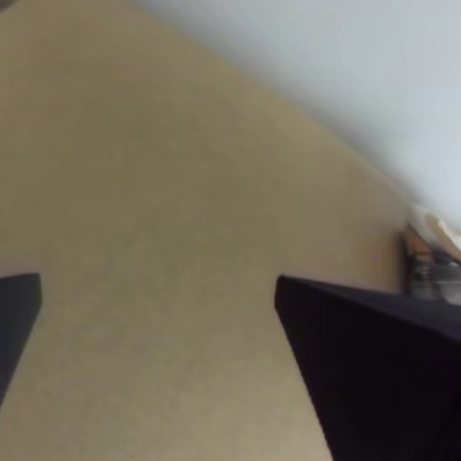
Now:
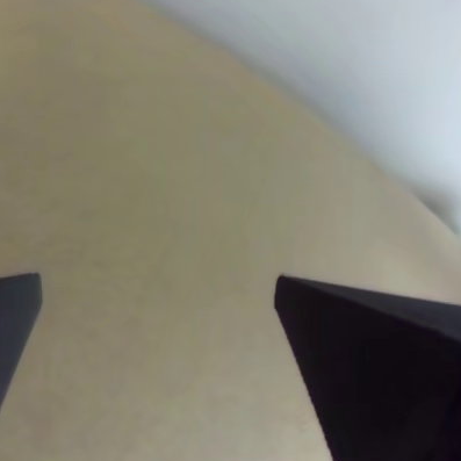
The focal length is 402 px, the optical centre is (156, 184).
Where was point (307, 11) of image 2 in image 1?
[354, 40]
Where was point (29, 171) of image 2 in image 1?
[63, 241]
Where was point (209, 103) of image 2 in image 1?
[255, 150]
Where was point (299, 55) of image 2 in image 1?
[344, 86]
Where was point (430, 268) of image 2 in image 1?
hidden
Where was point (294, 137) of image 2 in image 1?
[341, 182]
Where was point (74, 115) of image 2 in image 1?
[112, 172]
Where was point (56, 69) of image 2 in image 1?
[91, 116]
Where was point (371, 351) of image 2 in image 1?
on the gripper
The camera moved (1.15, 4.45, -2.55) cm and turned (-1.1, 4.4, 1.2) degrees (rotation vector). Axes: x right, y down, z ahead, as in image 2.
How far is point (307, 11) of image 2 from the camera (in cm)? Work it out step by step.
Same point in image 1: (354, 40)
Lens distortion: too large to triangulate
Depth by eye ≈ 55.4 cm
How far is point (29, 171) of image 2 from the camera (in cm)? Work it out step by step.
Same point in image 1: (63, 241)
Lens distortion: too large to triangulate
Depth by eye ≈ 28.4 cm
